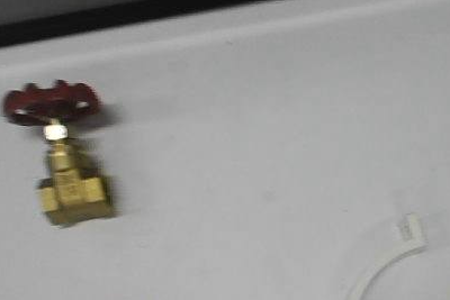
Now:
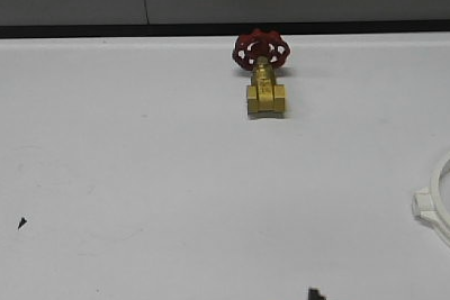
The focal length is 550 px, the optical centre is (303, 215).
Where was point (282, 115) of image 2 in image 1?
[110, 211]
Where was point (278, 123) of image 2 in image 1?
[105, 226]
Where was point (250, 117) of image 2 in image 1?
[58, 225]
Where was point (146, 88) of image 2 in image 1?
out of view
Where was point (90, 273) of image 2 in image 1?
out of view
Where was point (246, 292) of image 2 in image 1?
out of view
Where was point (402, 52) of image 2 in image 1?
[290, 41]
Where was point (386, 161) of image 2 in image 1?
[275, 277]
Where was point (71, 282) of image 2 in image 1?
out of view
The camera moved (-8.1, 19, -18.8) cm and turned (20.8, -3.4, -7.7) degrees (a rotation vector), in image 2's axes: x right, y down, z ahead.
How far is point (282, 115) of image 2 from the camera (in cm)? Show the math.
In image 1: (110, 211)
Lens distortion: small
Without the rotation = (110, 211) rotated by (-20.8, 3.4, 7.7) degrees = (125, 391)
Disparity in y = 391 - 115 = 276 px
Pixels from centre = 391 - 215 = 176 px
Depth = (focal length · move down - pixels from centre · move ahead) / disparity = (550 · 19 - 176 · (-18.8)) / 276 = (10450 - (-3308.8)) / 276 = 13758.8 / 276 = 49.9 cm
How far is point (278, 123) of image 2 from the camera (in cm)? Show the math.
In image 1: (105, 226)
Lens distortion: small
Without the rotation = (105, 226) rotated by (-20.8, 3.4, 7.7) degrees = (116, 407)
Disparity in y = 407 - 123 = 284 px
Pixels from centre = 407 - 215 = 192 px
Depth = (focal length · move down - pixels from centre · move ahead) / disparity = (550 · 19 - 192 · (-18.8)) / 284 = (10450 - (-3609.6)) / 284 = 14059.6 / 284 = 49.5 cm
